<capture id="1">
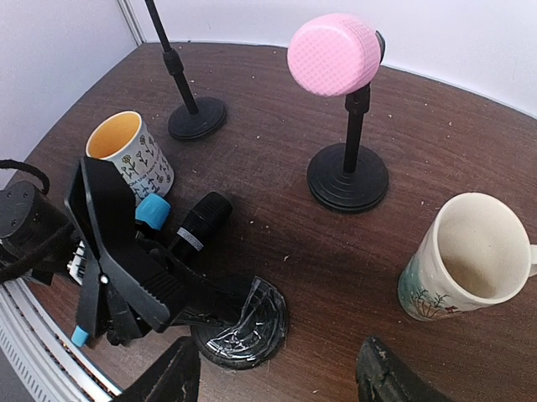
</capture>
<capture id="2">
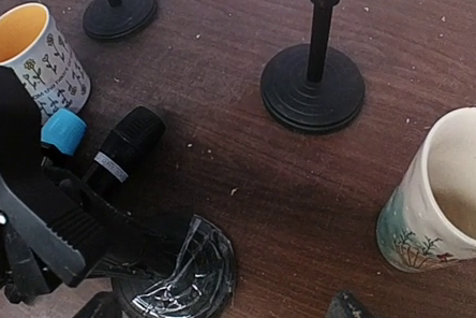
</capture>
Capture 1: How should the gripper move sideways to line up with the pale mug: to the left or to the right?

right

